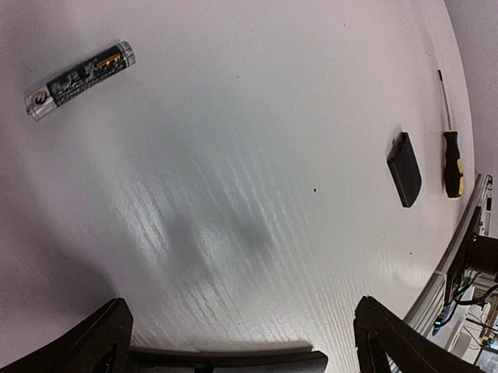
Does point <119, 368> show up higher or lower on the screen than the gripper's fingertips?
lower
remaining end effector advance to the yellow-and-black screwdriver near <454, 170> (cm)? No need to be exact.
about 17 cm
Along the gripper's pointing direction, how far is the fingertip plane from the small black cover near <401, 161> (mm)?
about 112 mm
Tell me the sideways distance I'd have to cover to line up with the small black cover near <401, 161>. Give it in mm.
127 mm right
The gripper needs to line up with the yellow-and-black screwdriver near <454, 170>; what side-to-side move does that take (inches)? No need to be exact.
10 in right
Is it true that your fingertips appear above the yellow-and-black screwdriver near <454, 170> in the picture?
no
